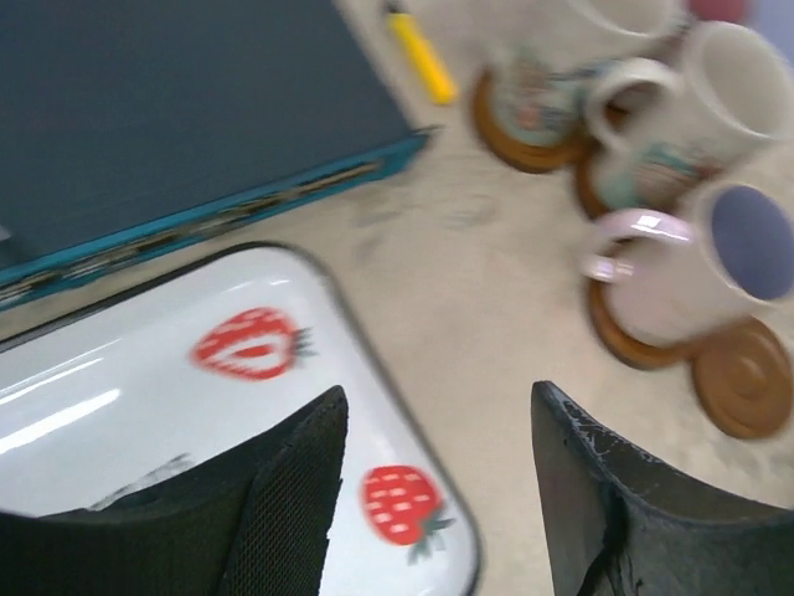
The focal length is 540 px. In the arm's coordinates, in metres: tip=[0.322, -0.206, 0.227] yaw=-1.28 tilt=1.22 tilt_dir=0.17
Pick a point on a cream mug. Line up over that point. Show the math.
Cream mug: at (712, 267)
Spot straight below the gripper: (351, 459)
Error right in the image ≈ 0.190 m
Error up in the image ≈ 0.106 m
Image right, in the arm's axes = (cos(yaw), sin(yaw)) = (cos(-1.28), sin(-1.28)) = (0.287, -0.958)
Image up, in the arm's axes = (-sin(yaw), cos(yaw)) = (0.958, 0.287)
Move = error right * image right + error up * image up = 0.190 * (0.287, -0.958) + 0.106 * (0.958, 0.287) = (0.156, -0.152) m
Goal = tip + move = (0.322, -0.206) + (0.156, -0.152) = (0.478, -0.358) m
Length of the move = sqrt(0.156^2 + (-0.152)^2) = 0.218 m
Lined up already (within 0.02 m)? 0.218 >= 0.02, so no
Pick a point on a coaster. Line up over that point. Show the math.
Coaster: at (742, 371)
Spot straight below the gripper: (351, 459)
Error right in the image ≈ 0.323 m
Error up in the image ≈ 0.081 m
Image right, in the arm's axes = (cos(yaw), sin(yaw)) = (cos(-1.28), sin(-1.28)) = (0.287, -0.958)
Image up, in the arm's axes = (-sin(yaw), cos(yaw)) = (0.958, 0.287)
Move = error right * image right + error up * image up = 0.323 * (0.287, -0.958) + 0.081 * (0.958, 0.287) = (0.170, -0.286) m
Goal = tip + move = (0.322, -0.206) + (0.170, -0.286) = (0.492, -0.492) m
Length of the move = sqrt(0.170^2 + (-0.286)^2) = 0.333 m
Lined up already (within 0.02 m)? 0.333 >= 0.02, so no
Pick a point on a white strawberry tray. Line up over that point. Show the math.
White strawberry tray: at (88, 409)
Spot straight below the gripper: (351, 459)
Error right in the image ≈ -0.148 m
Error up in the image ≈ 0.021 m
Image right, in the arm's axes = (cos(yaw), sin(yaw)) = (cos(-1.28), sin(-1.28)) = (0.287, -0.958)
Image up, in the arm's axes = (-sin(yaw), cos(yaw)) = (0.958, 0.287)
Move = error right * image right + error up * image up = -0.148 * (0.287, -0.958) + 0.021 * (0.958, 0.287) = (-0.022, 0.148) m
Goal = tip + move = (0.322, -0.206) + (-0.022, 0.148) = (0.300, -0.058) m
Length of the move = sqrt((-0.022)^2 + 0.148^2) = 0.150 m
Lined up already (within 0.02 m)? 0.150 >= 0.02, so no
